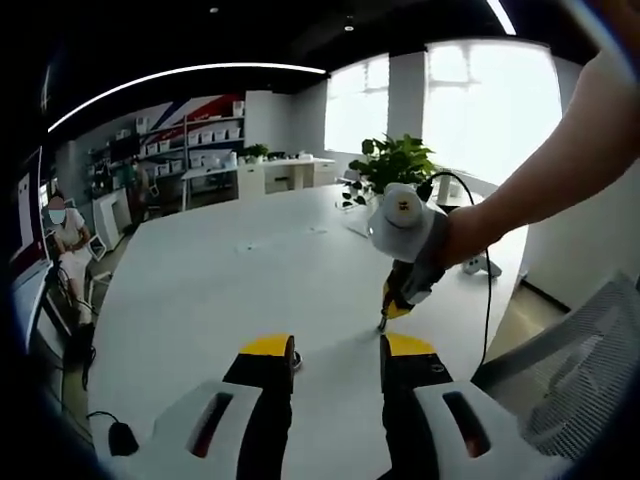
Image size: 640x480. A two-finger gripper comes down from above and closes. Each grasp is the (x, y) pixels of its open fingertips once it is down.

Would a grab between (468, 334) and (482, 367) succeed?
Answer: No

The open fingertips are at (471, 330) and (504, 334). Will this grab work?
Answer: No

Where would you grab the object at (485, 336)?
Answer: [[481, 318], [496, 349]]

